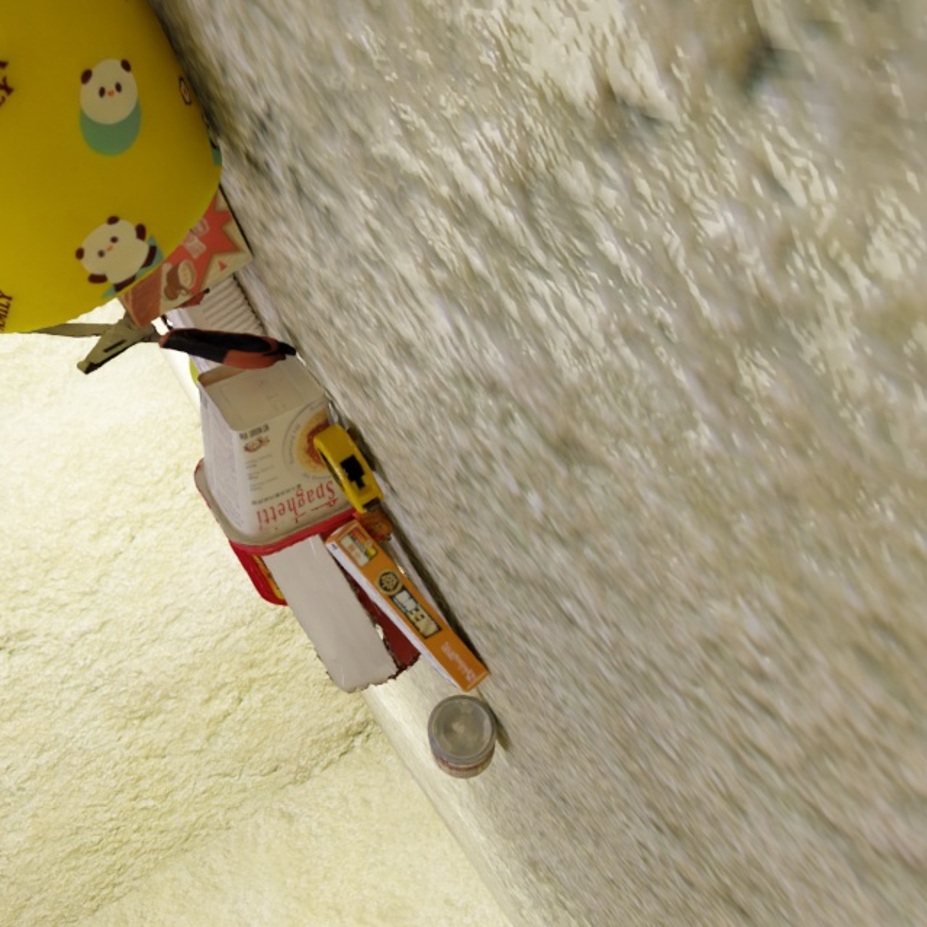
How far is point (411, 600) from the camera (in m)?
1.012
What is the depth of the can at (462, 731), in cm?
115.7
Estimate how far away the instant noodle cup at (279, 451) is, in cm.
100.3
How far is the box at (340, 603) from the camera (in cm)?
115.1
